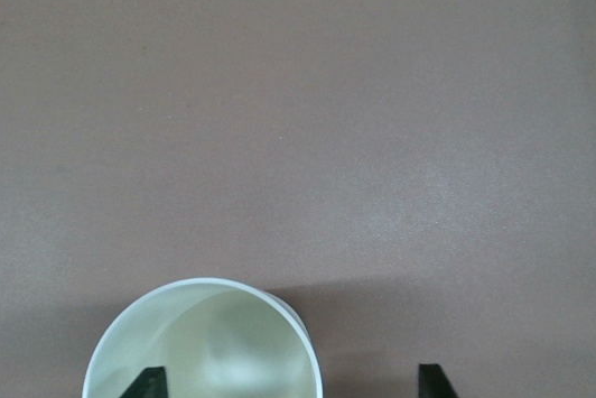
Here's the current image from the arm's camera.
The separation between the fingertips and the cup @ (231, 344) measures 5.9 cm.
